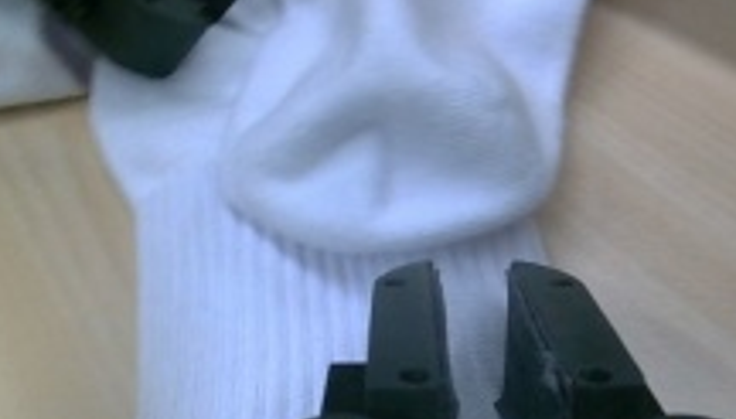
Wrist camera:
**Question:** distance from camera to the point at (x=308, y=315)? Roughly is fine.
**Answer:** The depth is 0.10 m.

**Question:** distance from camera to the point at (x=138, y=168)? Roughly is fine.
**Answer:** The depth is 0.14 m.

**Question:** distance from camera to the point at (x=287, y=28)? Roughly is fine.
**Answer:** The depth is 0.14 m.

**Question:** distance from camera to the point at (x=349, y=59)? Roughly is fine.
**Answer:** The depth is 0.11 m.

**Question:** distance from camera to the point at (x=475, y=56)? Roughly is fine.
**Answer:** The depth is 0.11 m.

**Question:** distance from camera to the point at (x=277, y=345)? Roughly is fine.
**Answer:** The depth is 0.10 m.

